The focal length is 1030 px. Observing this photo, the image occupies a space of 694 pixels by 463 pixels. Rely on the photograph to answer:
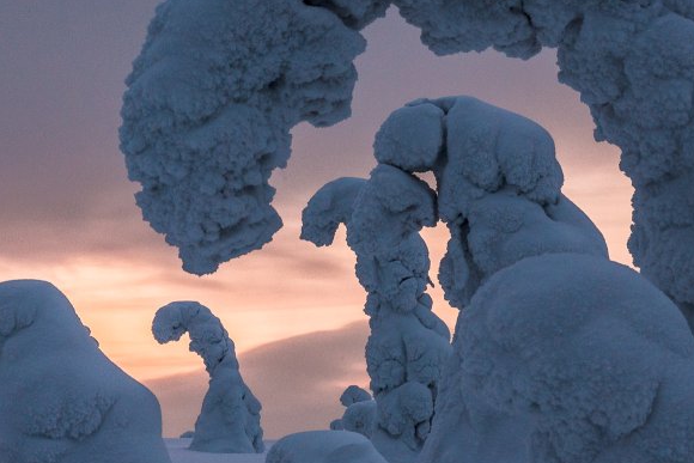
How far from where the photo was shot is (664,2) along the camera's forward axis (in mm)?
3082

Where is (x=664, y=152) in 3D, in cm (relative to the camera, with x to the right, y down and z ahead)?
(92, -23, 301)

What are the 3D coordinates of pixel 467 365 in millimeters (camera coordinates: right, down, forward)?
(282, 315, 2402)

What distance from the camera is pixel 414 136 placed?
6.39 meters

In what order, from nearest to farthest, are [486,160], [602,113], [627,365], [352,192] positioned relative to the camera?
[627,365] < [602,113] < [486,160] < [352,192]

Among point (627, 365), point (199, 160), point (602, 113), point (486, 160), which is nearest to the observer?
point (627, 365)

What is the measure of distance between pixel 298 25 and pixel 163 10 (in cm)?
38

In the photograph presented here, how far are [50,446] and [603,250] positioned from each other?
3.97 m

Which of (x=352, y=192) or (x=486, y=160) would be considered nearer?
(x=486, y=160)

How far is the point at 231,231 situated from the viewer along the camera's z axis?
273 cm

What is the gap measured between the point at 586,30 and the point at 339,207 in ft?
24.9

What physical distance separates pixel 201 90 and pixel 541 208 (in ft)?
12.4

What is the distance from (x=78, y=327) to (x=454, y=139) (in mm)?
2849

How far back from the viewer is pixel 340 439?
8.78 m

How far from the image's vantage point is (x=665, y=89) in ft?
9.71

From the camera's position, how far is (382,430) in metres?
11.3

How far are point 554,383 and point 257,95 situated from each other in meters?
1.14

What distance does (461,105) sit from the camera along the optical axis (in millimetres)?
6555

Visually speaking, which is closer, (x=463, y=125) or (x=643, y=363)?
(x=643, y=363)

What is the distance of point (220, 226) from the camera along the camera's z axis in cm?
269

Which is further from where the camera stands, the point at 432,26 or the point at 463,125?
the point at 463,125

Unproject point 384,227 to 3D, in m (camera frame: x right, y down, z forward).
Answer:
(0.24, -0.02, 6.63)

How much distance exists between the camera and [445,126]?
6468 millimetres
